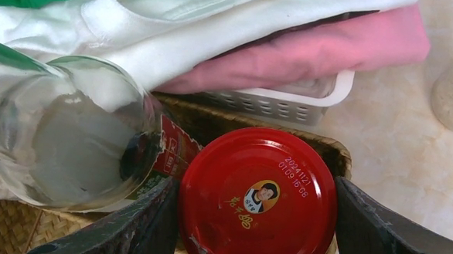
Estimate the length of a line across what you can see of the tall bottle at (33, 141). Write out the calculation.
Physical size ≈ 5.3 cm
Opposite edges: (16, 195), (60, 58)
Size in pixels = sqrt((60 - 16)^2 + (195 - 58)^2) = 144 px
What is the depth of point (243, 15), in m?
0.19
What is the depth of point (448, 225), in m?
0.28
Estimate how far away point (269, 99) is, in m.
0.23
